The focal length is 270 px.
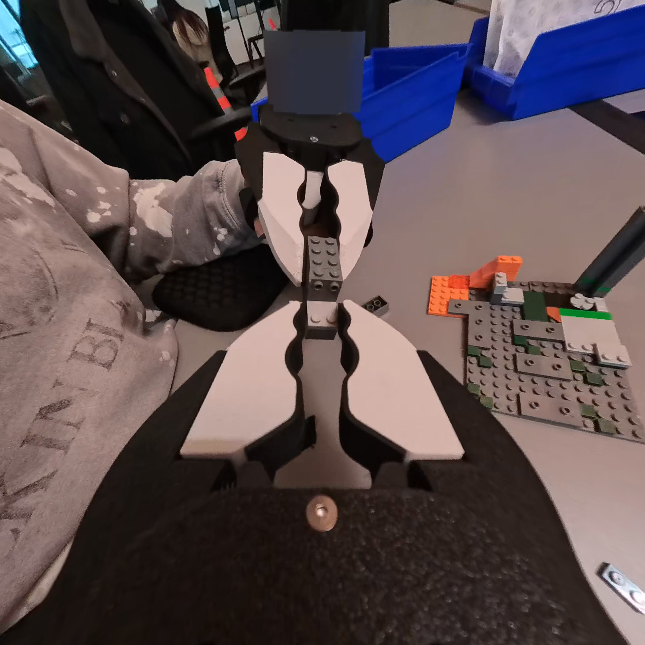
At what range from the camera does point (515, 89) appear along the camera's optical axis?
0.406 meters

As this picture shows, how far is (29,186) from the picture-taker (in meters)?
0.222

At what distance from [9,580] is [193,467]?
212mm

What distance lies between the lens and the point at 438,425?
6.9 centimetres

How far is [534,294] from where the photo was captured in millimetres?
230

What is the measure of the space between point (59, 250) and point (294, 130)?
0.674 ft

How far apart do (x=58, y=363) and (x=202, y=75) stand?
1.249 metres

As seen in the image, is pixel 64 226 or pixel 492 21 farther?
pixel 492 21

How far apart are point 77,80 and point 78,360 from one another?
881mm

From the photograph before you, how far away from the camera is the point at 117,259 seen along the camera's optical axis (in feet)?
1.078

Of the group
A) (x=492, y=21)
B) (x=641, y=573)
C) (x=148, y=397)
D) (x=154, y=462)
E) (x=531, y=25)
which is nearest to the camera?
(x=154, y=462)

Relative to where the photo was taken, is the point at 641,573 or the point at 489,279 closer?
the point at 641,573

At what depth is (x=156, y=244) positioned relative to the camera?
0.327 metres

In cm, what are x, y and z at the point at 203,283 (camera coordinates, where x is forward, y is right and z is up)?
(31.6, -13.8, 4.5)

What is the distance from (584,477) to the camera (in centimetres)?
15.7

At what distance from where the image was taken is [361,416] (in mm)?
72

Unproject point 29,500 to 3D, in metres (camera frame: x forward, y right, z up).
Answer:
(0.165, -0.178, -0.108)

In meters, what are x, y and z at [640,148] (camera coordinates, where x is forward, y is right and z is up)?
(0.332, 0.389, 0.213)

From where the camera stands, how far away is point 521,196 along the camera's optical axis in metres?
0.323

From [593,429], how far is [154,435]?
0.236 meters

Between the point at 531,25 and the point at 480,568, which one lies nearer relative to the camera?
the point at 480,568

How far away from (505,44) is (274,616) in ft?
2.349

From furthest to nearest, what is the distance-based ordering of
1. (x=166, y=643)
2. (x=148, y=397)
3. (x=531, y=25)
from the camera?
(x=531, y=25) → (x=148, y=397) → (x=166, y=643)
